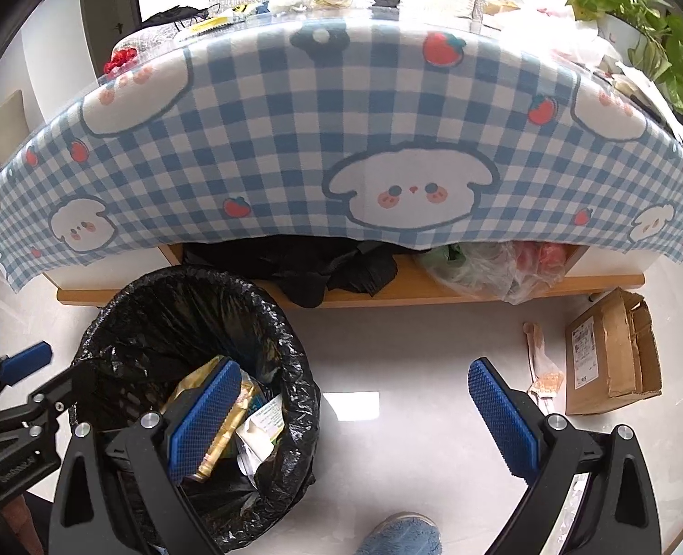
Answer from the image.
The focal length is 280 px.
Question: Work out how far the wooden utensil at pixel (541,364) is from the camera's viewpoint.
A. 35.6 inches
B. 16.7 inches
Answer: B. 16.7 inches

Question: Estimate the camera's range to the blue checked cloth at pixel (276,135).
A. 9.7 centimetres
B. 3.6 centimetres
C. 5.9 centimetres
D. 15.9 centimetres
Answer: D. 15.9 centimetres

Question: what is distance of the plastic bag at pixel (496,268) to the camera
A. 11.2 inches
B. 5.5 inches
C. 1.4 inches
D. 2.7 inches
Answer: A. 11.2 inches

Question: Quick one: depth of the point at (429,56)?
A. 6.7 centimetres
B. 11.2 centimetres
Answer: B. 11.2 centimetres

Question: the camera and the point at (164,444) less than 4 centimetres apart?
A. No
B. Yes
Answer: A. No

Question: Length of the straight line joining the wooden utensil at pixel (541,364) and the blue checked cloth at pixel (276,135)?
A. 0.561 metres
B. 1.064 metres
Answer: A. 0.561 metres

